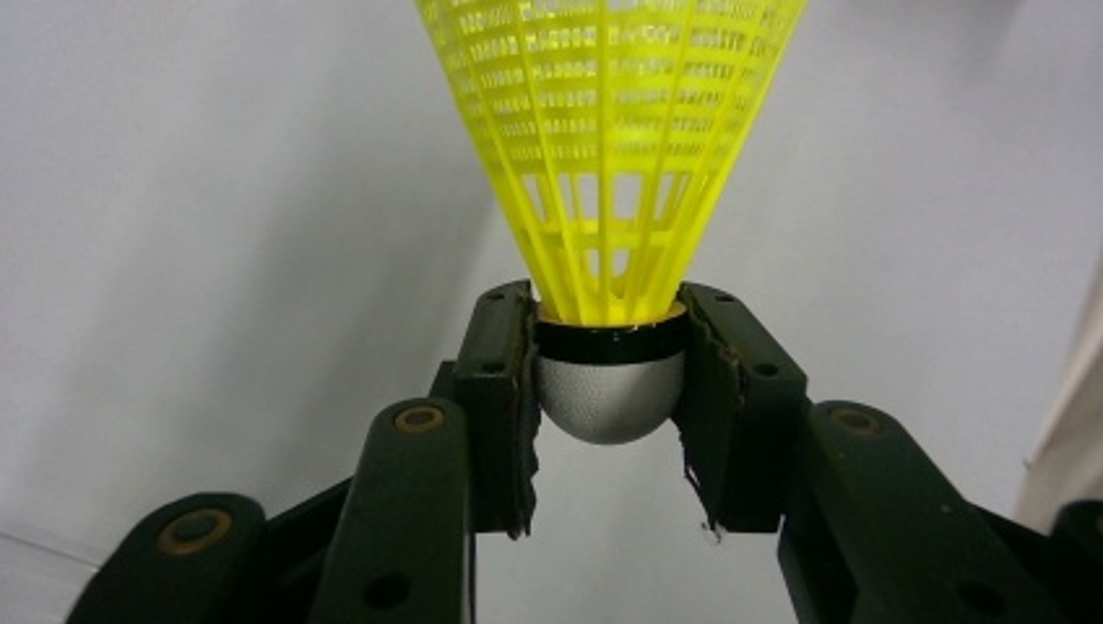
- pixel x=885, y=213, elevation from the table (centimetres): 0.0
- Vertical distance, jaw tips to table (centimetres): 8.2
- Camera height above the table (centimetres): 19.3
